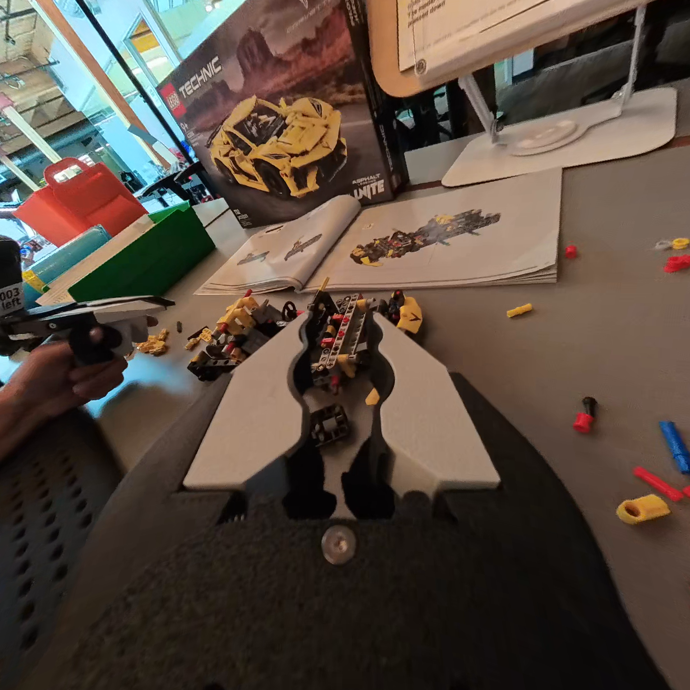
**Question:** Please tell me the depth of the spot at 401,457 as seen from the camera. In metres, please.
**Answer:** About 0.068 metres

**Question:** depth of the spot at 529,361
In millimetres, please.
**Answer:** About 189 millimetres

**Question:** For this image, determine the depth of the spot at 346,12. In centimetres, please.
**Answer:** About 31.3 centimetres

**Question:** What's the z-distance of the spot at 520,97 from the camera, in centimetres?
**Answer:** About 241.7 centimetres

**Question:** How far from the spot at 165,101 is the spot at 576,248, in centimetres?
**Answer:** About 66.8 centimetres

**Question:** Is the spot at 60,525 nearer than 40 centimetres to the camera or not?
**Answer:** Yes

